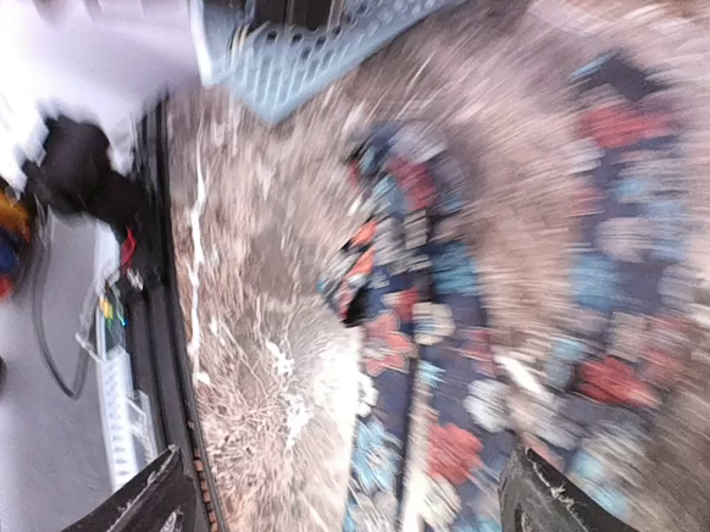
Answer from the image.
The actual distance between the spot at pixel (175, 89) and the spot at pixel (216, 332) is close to 37.3 cm.
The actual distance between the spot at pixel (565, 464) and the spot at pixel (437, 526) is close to 7.6 cm.
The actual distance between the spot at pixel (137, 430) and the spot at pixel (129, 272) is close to 15.0 cm.
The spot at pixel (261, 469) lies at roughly 25.0 cm from the camera.
